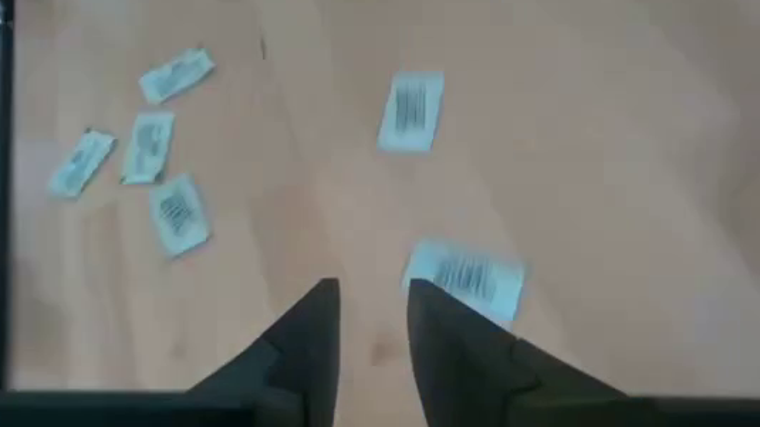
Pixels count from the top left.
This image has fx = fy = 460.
how wide would u say the small green packet at pixel (178, 209) is
I need it in centimetres. -> about 3.3 centimeters
